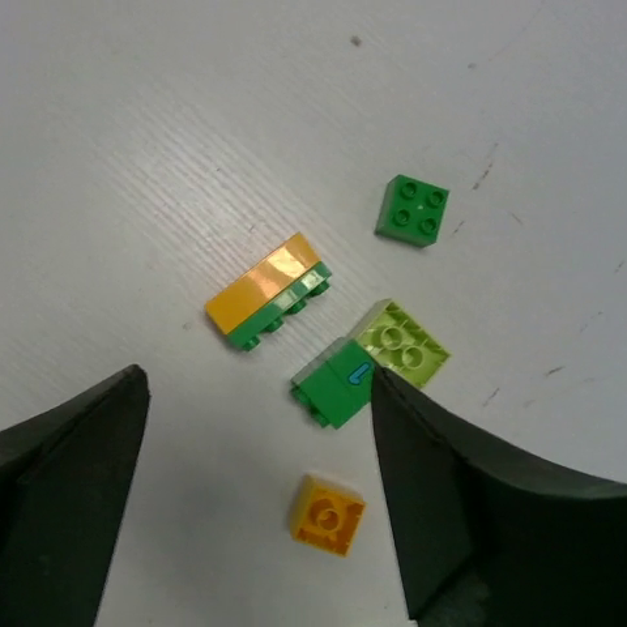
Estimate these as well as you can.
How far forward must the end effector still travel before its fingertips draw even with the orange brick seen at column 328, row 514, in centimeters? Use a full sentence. Along the gripper's pointing direction, the orange brick seen at column 328, row 514 lies ahead of the fingertips by 1.4 cm.
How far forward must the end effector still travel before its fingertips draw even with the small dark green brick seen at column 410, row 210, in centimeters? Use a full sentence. Along the gripper's pointing direction, the small dark green brick seen at column 410, row 210 lies ahead of the fingertips by 14.8 cm.
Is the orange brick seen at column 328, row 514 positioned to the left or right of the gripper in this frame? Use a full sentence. Relative to my fingers, the orange brick seen at column 328, row 514 is on my right.
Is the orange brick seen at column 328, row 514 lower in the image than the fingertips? Yes.
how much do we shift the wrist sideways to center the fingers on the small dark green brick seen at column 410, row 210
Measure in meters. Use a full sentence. To line the gripper up with the small dark green brick seen at column 410, row 210, it needs to move 0.079 m to the right.
